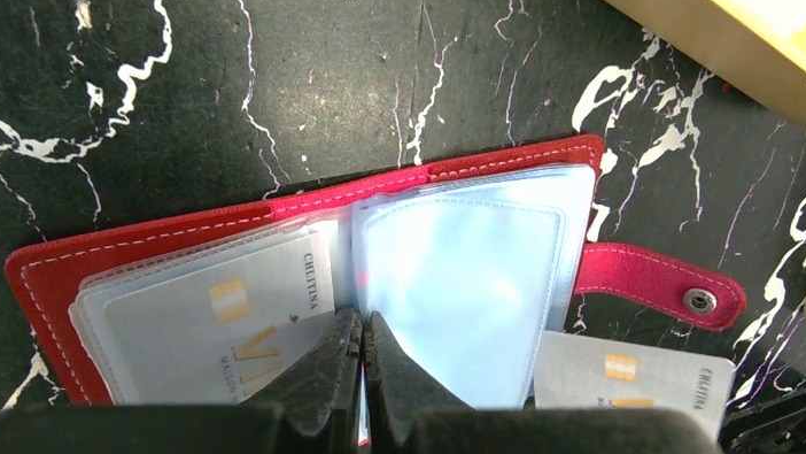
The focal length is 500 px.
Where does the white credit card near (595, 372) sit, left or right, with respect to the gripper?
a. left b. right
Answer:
b
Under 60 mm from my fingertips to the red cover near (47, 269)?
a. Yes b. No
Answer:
b
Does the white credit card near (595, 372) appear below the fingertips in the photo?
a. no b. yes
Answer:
b
